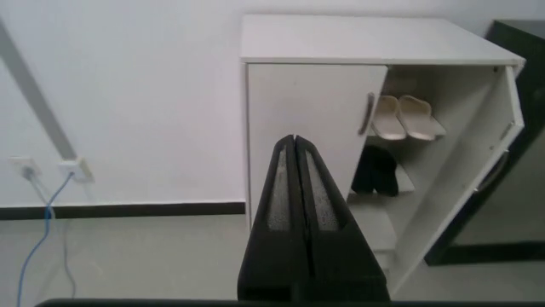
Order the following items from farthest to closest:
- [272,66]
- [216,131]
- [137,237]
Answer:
[137,237] > [216,131] > [272,66]

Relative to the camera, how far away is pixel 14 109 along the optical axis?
2.484 ft

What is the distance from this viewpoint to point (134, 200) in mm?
1010

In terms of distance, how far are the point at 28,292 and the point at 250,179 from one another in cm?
86.1

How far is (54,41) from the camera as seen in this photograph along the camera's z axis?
2.132 ft

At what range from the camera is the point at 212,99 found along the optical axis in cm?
77.1

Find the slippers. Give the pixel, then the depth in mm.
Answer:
[407, 117], 668 mm

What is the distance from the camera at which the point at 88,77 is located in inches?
27.87

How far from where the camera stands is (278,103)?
48.6 cm

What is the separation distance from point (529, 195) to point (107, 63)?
3.807 ft

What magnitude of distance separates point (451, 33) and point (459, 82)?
0.105 metres

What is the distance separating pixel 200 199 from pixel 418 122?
0.752 meters

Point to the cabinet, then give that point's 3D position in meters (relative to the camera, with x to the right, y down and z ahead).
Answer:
(306, 94), at (0.060, -0.108, 0.480)

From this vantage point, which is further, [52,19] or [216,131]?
[216,131]

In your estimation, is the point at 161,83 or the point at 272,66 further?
the point at 161,83

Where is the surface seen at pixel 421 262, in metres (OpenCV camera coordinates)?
(0.541, 0.376, 1.004)

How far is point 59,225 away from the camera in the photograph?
1.032 meters

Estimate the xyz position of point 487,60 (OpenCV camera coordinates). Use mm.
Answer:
(367, -164, 473)

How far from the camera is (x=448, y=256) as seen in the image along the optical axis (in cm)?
98.2
